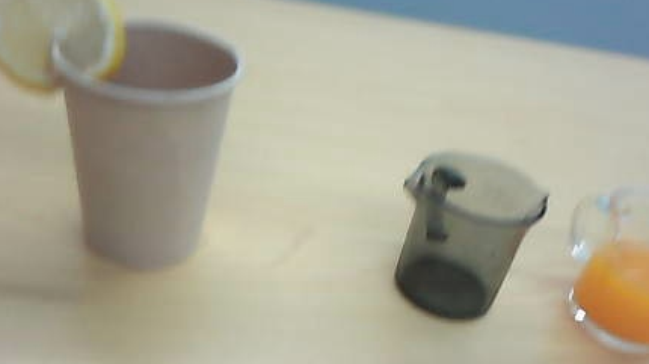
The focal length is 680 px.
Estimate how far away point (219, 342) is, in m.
0.282
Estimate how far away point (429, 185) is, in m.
0.311
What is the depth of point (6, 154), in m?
0.360
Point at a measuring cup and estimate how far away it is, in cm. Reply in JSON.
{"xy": [450, 218], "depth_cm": 29.0}
